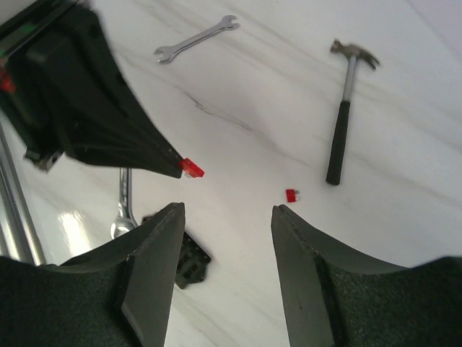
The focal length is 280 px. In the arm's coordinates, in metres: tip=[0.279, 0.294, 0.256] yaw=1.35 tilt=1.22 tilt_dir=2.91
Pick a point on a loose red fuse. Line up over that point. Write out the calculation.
Loose red fuse: pixel (291, 195)
Where the gripper would land: (221, 250)
Gap right in the image ≈ 0.096 m
Gap up in the image ≈ 0.075 m
Image right, in the arm's axes = (cos(yaw), sin(yaw)) = (cos(1.35), sin(1.35)) = (0.219, 0.976)
Image up, in the arm's axes = (-sin(yaw), cos(yaw)) = (-0.976, 0.219)
Move = gap right × image right + gap up × image up = 0.096 × (0.219, 0.976) + 0.075 × (-0.976, 0.219) = (-0.052, 0.110) m
New position = tip + move = (0.279, 0.294) + (-0.052, 0.110) = (0.227, 0.404) m
Length of the move = √((-0.052)² + 0.110²) = 0.122 m
Lined up before the move (within 0.02 m)? 0.122 ≥ 0.02, so no
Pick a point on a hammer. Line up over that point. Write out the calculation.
Hammer: pixel (343, 123)
Where the gripper would land: (221, 250)
Gap right in the image ≈ 0.177 m
Gap up in the image ≈ 0.180 m
Image right, in the arm's axes = (cos(yaw), sin(yaw)) = (cos(1.35), sin(1.35)) = (0.219, 0.976)
Image up, in the arm's axes = (-sin(yaw), cos(yaw)) = (-0.976, 0.219)
Move = gap right × image right + gap up × image up = 0.177 × (0.219, 0.976) + 0.180 × (-0.976, 0.219) = (-0.137, 0.212) m
New position = tip + move = (0.279, 0.294) + (-0.137, 0.212) = (0.142, 0.506) m
Length of the move = √((-0.137)² + 0.212²) = 0.252 m
Lined up before the move (within 0.02 m)? 0.252 ≥ 0.02, so no
